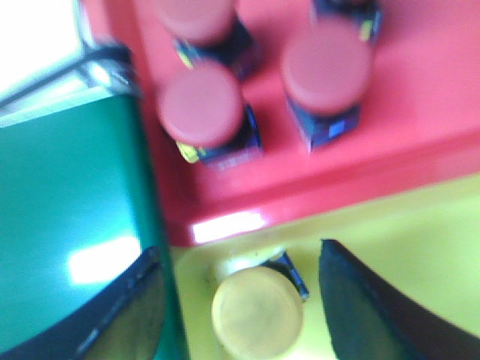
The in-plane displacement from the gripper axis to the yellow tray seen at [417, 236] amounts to 10.4 cm to the right and 4.4 cm down.
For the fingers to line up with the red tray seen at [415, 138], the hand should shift 10.5 cm to the right.
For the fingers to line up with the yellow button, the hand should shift 0.5 cm to the right.
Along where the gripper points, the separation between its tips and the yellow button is 2.8 cm.
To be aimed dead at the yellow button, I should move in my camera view down.
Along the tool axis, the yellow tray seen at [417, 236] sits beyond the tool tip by 9.8 cm.
